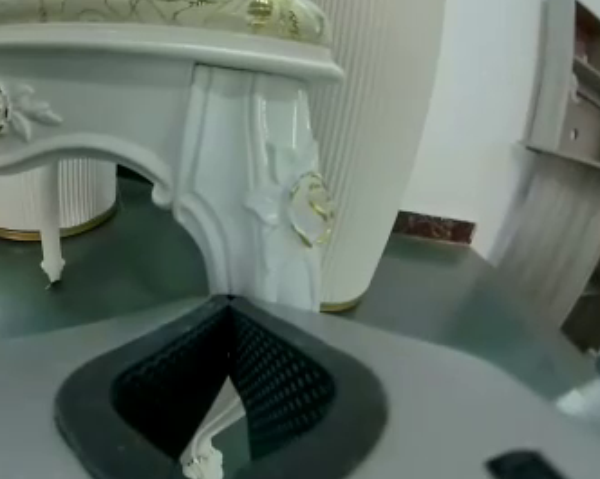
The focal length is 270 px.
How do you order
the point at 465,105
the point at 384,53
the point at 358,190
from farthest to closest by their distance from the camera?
the point at 465,105 → the point at 358,190 → the point at 384,53

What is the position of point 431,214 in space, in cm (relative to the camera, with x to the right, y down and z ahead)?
(51.2, -8.1, 107.3)

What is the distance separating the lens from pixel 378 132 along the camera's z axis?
0.432 metres

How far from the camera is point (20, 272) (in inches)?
14.89

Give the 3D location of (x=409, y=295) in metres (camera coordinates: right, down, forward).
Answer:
(0.287, 0.151, 0.746)

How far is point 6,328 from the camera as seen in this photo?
0.952 feet

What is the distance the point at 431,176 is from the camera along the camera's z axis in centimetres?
99.3

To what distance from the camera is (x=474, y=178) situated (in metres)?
1.013

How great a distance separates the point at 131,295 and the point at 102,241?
19.2 cm

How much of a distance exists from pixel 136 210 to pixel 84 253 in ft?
0.772

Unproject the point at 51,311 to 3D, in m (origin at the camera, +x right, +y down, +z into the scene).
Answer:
(-0.411, 0.155, 0.359)

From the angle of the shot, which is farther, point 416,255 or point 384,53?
point 416,255

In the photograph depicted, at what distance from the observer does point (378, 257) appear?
1.971 feet

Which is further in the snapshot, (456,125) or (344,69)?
(456,125)

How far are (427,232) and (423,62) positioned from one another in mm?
817

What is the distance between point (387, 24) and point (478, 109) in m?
0.750

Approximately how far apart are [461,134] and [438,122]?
0.113 m

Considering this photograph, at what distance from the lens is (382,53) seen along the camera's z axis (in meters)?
0.368

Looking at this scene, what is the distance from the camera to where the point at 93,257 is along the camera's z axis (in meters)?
0.492

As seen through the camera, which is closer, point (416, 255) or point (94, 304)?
point (94, 304)

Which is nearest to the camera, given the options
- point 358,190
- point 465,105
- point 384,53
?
point 384,53

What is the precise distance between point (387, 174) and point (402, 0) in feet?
0.939

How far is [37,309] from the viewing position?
1.135 ft
